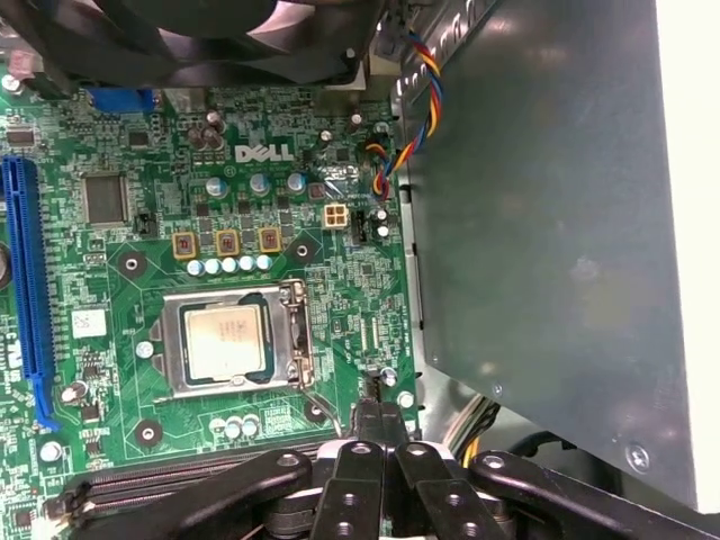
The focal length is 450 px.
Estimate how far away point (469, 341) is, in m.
0.176
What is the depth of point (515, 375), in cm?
14.3
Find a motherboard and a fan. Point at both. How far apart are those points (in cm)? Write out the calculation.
Motherboard: at (204, 284), depth: about 20.1 cm
Fan: at (131, 44), depth: about 13.7 cm
Offset in the image plane: about 7.5 cm
Depth offset = 20.1 - 13.7 = 6.4 cm
Total distance = sqrt(offset in the image plane^2 + depth offset^2) = sqrt(7.5^2 + 6.4^2) = 9.9 cm
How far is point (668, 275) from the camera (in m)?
0.084
